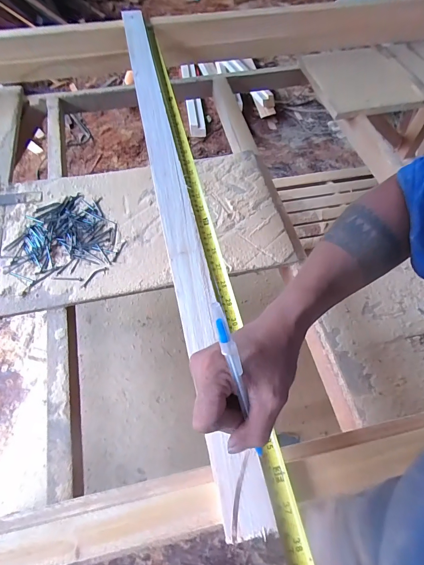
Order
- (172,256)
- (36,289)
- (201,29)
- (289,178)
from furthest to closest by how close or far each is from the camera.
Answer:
(289,178)
(201,29)
(36,289)
(172,256)

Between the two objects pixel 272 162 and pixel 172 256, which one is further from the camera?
pixel 272 162

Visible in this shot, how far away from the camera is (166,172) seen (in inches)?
18.84

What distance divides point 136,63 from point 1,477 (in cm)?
131.3

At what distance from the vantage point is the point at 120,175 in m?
0.684

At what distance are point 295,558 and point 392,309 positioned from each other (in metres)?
0.400

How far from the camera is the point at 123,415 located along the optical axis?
117.0 centimetres

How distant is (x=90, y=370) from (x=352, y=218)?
1.171 metres

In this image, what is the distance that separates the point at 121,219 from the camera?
2.004 ft

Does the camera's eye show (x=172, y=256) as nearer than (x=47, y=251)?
Yes

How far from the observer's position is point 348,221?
332mm

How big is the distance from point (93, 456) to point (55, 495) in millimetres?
828

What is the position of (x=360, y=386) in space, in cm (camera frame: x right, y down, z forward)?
(21.5, 15.1, 46.0)

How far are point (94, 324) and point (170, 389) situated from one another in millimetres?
451

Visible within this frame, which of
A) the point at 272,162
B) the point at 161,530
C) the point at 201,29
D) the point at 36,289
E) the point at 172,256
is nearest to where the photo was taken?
the point at 161,530

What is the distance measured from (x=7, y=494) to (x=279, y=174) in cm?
189.2

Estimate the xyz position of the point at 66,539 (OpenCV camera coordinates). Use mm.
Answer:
(-122, 216, 267)

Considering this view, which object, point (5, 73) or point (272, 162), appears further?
point (272, 162)

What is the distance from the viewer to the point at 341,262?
1.019 feet

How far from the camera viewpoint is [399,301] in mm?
539

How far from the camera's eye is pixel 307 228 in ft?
3.428

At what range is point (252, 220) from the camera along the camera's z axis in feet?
1.993

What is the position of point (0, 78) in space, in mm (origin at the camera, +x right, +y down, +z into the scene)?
(-546, -528, 825)
